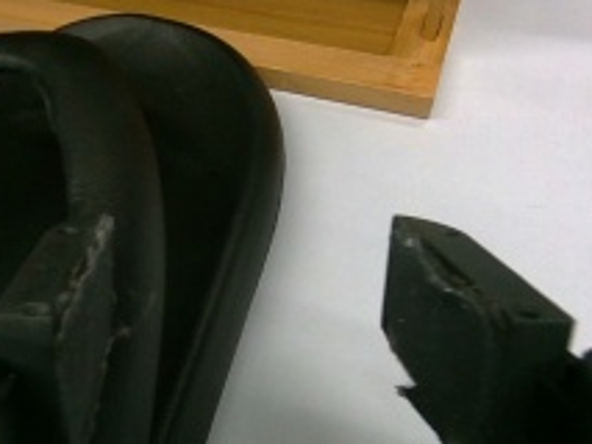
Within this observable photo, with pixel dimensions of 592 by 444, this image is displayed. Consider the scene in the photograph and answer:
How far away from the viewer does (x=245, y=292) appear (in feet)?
0.533

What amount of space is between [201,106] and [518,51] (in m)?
0.132

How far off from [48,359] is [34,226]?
0.355 feet

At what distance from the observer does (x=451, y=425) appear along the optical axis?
0.084m

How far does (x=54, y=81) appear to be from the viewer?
140 millimetres

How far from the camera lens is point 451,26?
0.247 m

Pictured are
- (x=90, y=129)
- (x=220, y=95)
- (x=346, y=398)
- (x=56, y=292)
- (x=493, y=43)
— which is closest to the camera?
(x=56, y=292)

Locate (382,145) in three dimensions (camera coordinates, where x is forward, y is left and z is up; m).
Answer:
(0.216, -0.029, 0.026)

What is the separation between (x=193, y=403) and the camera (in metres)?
0.137

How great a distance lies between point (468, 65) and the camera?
0.807ft

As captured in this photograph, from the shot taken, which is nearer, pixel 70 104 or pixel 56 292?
pixel 56 292

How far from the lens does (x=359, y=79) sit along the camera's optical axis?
0.737ft

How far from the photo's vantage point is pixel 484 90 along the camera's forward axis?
23.7 cm

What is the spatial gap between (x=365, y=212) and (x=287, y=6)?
0.113 m

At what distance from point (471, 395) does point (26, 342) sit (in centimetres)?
5.4

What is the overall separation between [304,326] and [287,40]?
12.2 cm

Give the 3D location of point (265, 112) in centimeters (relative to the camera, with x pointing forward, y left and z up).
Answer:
(19.8, 1.0, 3.6)

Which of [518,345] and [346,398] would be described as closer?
[518,345]

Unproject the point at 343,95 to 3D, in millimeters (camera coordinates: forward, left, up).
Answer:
(227, -16, 46)

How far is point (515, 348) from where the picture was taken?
7.4 centimetres

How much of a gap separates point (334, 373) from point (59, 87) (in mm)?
101

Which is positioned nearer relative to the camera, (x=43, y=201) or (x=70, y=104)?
(x=70, y=104)

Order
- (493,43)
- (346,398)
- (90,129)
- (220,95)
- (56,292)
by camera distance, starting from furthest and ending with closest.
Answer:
(493,43), (220,95), (346,398), (90,129), (56,292)
